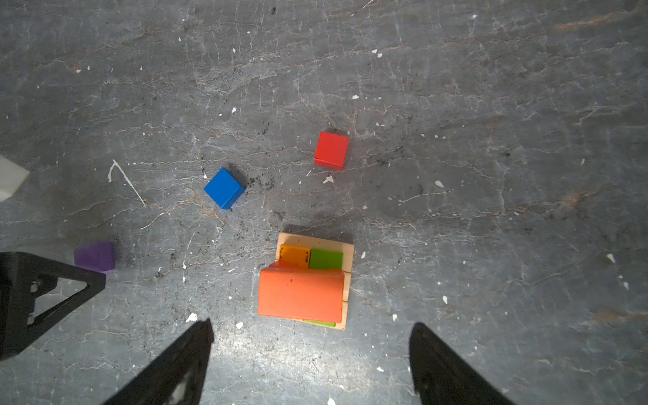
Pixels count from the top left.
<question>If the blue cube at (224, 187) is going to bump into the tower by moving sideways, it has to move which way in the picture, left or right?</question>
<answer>right</answer>
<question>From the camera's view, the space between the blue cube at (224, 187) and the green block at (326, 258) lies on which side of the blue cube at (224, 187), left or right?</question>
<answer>right</answer>
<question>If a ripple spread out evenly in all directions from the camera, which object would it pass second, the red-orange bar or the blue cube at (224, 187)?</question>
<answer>the blue cube</answer>
